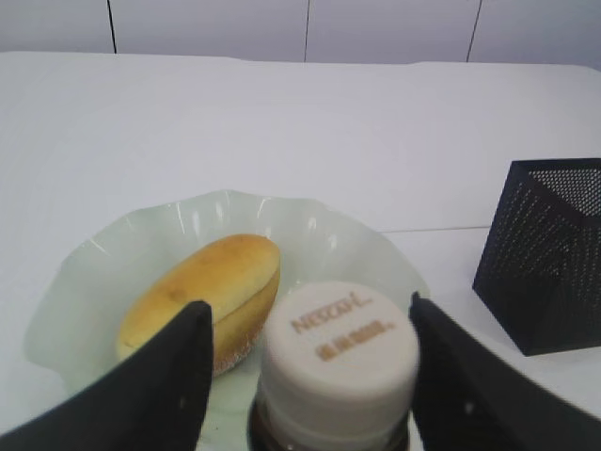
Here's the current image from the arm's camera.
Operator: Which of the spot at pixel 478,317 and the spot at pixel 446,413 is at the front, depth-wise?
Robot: the spot at pixel 446,413
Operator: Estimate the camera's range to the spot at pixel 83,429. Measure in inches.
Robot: 2.6 inches
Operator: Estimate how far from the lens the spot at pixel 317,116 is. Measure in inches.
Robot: 26.1 inches
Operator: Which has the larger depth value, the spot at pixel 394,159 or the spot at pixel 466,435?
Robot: the spot at pixel 394,159
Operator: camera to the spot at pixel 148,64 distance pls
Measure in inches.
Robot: 32.7 inches
